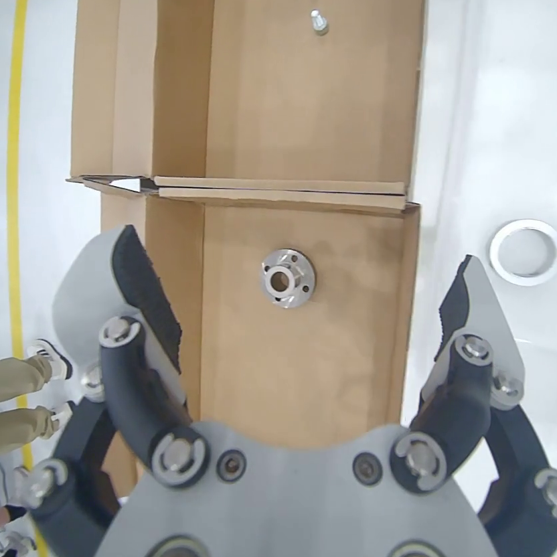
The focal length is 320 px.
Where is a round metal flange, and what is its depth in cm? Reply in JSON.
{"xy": [286, 272], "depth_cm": 28.5}
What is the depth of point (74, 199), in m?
1.358
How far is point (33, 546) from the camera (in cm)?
165.9
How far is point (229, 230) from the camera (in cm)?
32.6
